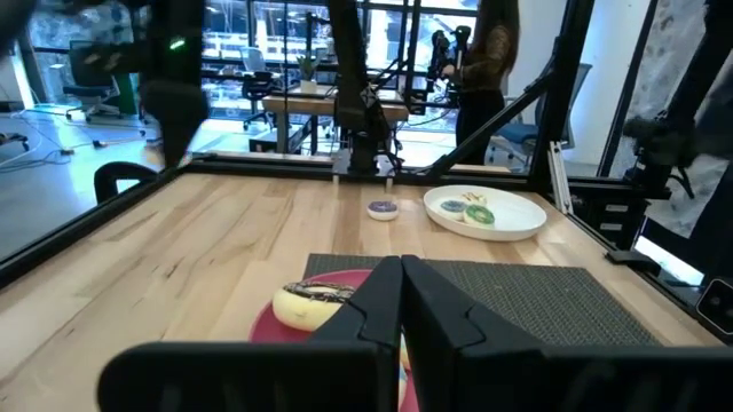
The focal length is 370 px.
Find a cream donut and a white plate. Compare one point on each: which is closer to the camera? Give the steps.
Cream donut: at (306, 302), depth ≈ 29.3 cm
White plate: at (520, 216), depth ≈ 60.8 cm
Compare the depths: 29.3 < 60.8
Closer: cream donut
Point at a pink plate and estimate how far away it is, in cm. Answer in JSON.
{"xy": [270, 331], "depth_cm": 31.1}
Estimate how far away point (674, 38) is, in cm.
303.6
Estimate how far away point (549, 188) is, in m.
0.769
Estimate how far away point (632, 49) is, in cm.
346.3
